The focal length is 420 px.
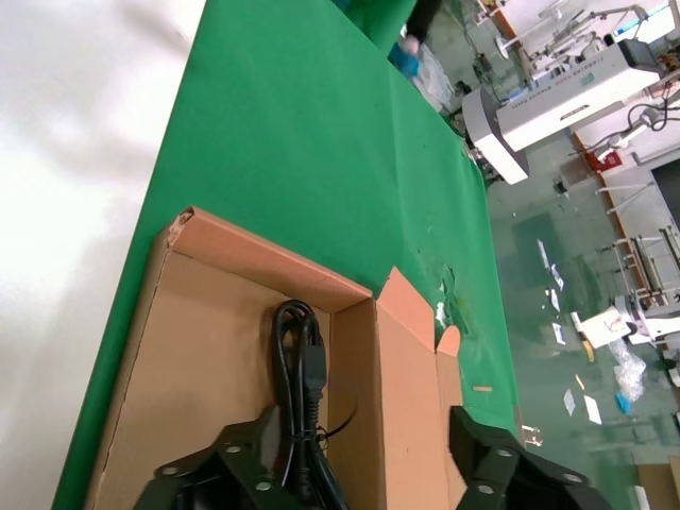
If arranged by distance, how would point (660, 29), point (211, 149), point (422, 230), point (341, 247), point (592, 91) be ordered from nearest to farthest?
1. point (211, 149)
2. point (341, 247)
3. point (422, 230)
4. point (592, 91)
5. point (660, 29)

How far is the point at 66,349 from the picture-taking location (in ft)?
0.727

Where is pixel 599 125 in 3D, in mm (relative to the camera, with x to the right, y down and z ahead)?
(3305, -1694, 5288)

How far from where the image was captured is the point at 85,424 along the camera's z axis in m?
0.218

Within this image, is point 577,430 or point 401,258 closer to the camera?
point 401,258

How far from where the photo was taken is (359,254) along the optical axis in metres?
0.458

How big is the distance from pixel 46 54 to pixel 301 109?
0.248 metres

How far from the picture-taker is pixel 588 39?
462.3cm

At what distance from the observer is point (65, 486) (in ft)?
0.667

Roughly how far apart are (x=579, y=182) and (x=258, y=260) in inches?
242.58

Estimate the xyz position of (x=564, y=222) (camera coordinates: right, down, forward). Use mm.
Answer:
(2405, -381, 4473)

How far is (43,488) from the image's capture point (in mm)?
196

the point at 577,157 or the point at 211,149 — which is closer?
the point at 211,149

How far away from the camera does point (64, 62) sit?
0.903 ft

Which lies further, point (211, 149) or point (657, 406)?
point (657, 406)

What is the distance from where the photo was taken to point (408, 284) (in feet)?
1.415

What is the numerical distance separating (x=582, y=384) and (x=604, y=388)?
498 millimetres

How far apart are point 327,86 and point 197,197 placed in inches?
10.99

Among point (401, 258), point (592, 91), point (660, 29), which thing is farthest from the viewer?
point (660, 29)

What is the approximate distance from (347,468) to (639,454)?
14.523 ft

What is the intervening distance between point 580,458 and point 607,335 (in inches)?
47.20

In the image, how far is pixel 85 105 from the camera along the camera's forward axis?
276mm

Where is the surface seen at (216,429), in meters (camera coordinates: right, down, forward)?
(-0.083, 0.113, 0.272)
